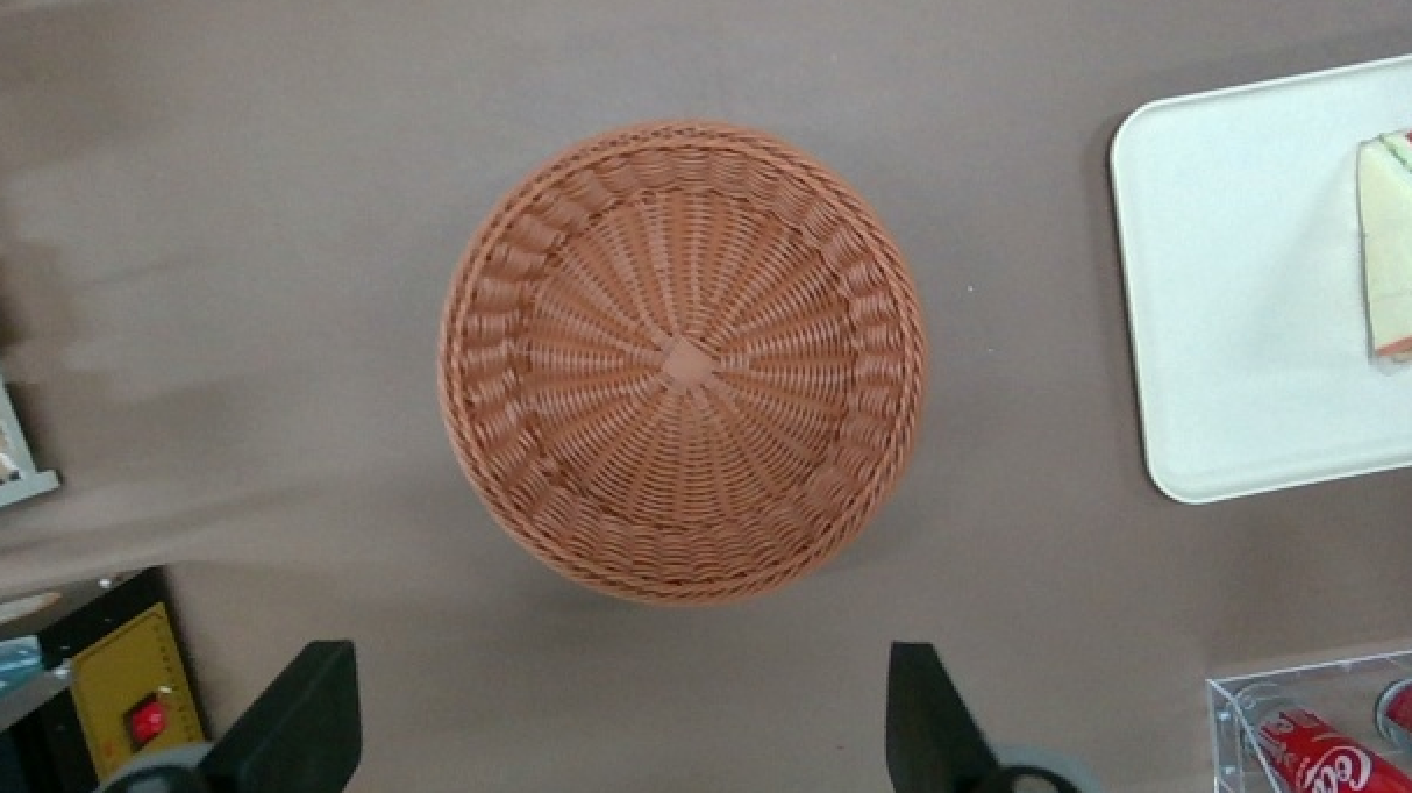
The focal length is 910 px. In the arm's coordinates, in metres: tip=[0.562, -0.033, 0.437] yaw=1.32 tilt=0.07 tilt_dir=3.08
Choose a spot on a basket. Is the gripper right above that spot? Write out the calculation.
Basket: at (682, 361)
Going straight down, the gripper lands at: (684, 387)
Offset right in the picture ~ -0.001 m
Offset up in the picture ~ 0.017 m
Picture right, in the arm's axes = (cos(yaw), sin(yaw)) = (cos(1.32), sin(1.32)) = (0.248, 0.969)
Picture up, in the arm's axes = (-sin(yaw), cos(yaw)) = (-0.969, 0.248)
Move = offset right * picture right + offset up * picture up = -0.001 * (0.248, 0.969) + 0.017 * (-0.969, 0.248) = (-0.017, 0.003) m
Goal = tip + move = (0.562, -0.033) + (-0.017, 0.003) = (0.545, -0.030) m
Distance to move = sqrt((-0.017)**2 + 0.003**2) = 0.017 m
Lined up (within 0.02 m)? 0.017 < 0.02, so yes
